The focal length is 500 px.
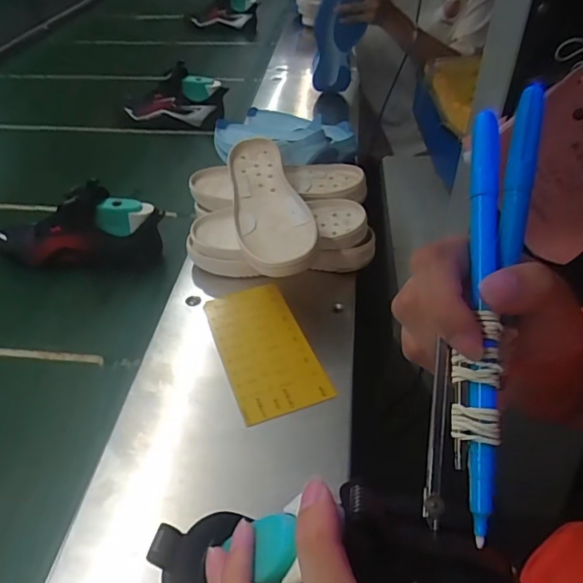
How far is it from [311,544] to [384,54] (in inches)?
40.42

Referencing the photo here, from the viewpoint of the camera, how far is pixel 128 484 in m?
0.45

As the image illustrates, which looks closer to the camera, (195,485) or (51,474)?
(195,485)

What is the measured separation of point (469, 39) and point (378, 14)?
20.1cm

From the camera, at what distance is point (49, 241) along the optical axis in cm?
68.3

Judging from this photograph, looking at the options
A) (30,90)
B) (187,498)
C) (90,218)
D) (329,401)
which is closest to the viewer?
(187,498)

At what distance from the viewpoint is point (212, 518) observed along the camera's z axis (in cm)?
22.8

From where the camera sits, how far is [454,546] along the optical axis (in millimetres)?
183

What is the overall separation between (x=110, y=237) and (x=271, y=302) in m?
0.25

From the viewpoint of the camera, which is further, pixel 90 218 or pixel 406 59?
pixel 406 59

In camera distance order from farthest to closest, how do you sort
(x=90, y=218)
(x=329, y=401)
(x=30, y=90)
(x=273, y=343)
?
(x=30, y=90), (x=90, y=218), (x=273, y=343), (x=329, y=401)

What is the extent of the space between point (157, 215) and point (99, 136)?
494mm

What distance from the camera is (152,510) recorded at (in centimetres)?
42.8

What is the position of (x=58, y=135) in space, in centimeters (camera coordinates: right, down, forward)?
(-49.6, -33.3, 105.8)

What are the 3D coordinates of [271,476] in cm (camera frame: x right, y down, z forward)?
(-1.8, 16.8, 45.1)

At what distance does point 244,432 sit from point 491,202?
1.163 feet

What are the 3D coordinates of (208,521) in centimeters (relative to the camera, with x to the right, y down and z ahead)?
(-3.8, 10.5, 22.7)

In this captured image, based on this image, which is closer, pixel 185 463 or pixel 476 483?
pixel 476 483

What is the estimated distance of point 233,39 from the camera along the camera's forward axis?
1.40 metres

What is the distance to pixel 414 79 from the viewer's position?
1.07 m

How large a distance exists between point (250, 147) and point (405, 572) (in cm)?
60.7

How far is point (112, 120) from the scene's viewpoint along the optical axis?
1.03 metres

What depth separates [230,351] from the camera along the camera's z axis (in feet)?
1.83
